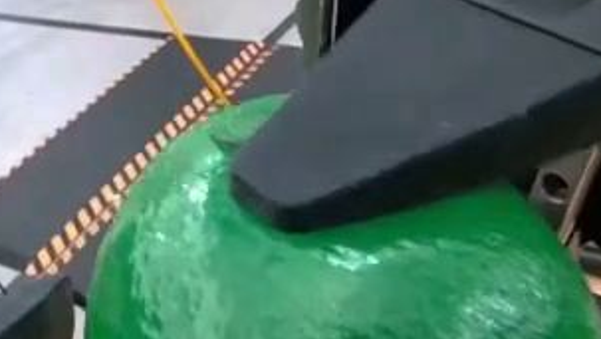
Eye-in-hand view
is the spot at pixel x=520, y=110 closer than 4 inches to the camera yes
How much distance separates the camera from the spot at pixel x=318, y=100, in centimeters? I'd say 7.0 centimeters.
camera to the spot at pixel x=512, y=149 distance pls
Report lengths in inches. The spot at pixel x=512, y=149 sits about 2.7 inches away.
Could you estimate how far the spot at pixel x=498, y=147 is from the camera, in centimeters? 6.7 centimeters or so.
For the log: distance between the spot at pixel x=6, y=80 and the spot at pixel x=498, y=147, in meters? Just about 3.223 meters.
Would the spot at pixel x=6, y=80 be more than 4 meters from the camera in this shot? no
